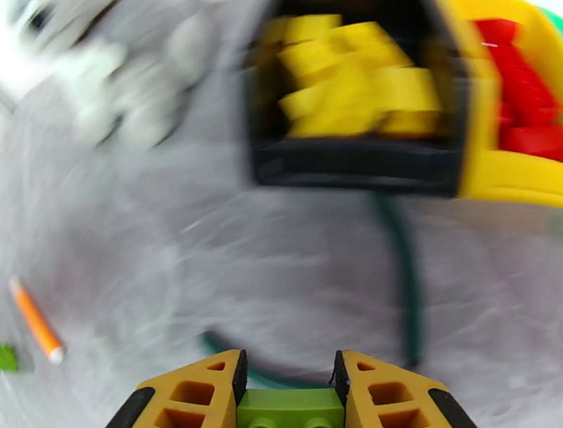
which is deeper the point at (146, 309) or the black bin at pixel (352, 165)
the point at (146, 309)

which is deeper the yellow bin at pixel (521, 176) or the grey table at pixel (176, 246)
the grey table

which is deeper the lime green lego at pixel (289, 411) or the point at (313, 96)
the point at (313, 96)

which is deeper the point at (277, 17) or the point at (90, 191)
the point at (90, 191)

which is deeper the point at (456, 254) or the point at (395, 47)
the point at (395, 47)

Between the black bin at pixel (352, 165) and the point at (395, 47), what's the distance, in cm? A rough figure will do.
14 cm

